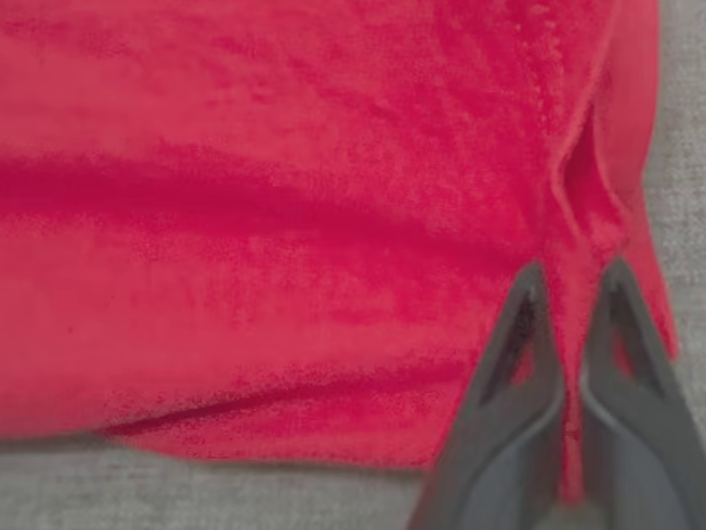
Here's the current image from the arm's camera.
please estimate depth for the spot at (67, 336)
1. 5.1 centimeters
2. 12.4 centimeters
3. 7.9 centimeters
2
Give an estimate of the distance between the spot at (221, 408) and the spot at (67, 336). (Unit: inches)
1.0 inches
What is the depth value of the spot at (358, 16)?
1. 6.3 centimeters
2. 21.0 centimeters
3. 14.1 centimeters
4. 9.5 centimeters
3
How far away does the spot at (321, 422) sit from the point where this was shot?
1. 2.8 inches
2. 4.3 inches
2
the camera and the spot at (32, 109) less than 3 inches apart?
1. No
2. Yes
1
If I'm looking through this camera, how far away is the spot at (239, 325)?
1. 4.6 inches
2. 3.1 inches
1
